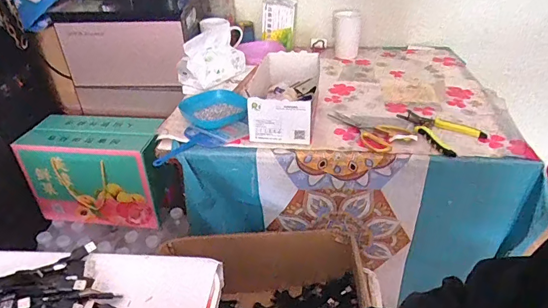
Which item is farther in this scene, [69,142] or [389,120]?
[69,142]

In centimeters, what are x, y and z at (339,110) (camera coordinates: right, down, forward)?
(14.5, -9.7, 88.4)

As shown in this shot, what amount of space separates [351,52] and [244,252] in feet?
2.141

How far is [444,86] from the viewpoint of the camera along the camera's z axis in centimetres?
97.6

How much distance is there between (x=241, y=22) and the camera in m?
1.186

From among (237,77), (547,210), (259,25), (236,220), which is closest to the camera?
(547,210)

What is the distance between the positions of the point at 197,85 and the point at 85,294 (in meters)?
0.565

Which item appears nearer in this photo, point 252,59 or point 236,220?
point 236,220

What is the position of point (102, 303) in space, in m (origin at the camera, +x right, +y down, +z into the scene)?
(-0.215, 0.188, 0.503)

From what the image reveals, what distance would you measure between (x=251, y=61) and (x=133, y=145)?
0.374 metres

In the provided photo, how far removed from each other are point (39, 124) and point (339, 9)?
34.14 inches

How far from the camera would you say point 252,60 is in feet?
3.480

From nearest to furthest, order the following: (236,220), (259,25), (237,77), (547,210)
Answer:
(547,210), (236,220), (237,77), (259,25)

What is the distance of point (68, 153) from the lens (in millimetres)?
935

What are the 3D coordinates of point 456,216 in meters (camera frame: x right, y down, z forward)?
(0.361, 0.125, 0.794)

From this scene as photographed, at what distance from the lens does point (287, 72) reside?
38.08 inches

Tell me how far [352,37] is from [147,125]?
2.002 ft

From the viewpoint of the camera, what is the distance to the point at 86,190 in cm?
97.9

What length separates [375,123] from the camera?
0.833 m

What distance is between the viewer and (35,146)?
941 millimetres

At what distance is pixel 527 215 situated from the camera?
75.2cm

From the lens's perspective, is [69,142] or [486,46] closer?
[69,142]

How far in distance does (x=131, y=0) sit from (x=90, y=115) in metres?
0.323
